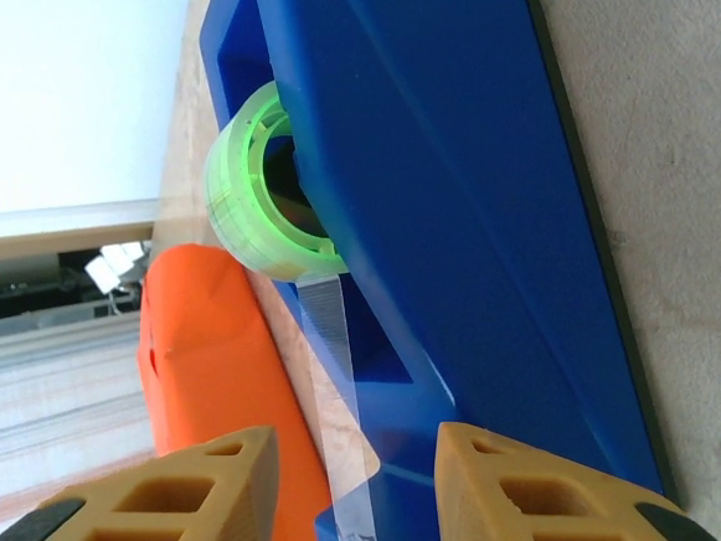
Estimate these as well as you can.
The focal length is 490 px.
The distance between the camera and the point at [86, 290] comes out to three hundred forty centimetres.
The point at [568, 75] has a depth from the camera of eleven centimetres.
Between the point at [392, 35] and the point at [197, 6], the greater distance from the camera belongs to the point at [197, 6].
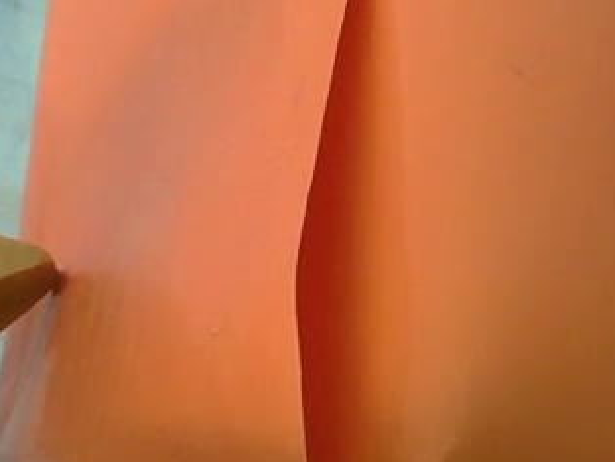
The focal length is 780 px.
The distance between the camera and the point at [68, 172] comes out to fifteen centimetres.
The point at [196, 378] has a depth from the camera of eight centimetres.
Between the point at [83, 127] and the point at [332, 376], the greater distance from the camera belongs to the point at [83, 127].
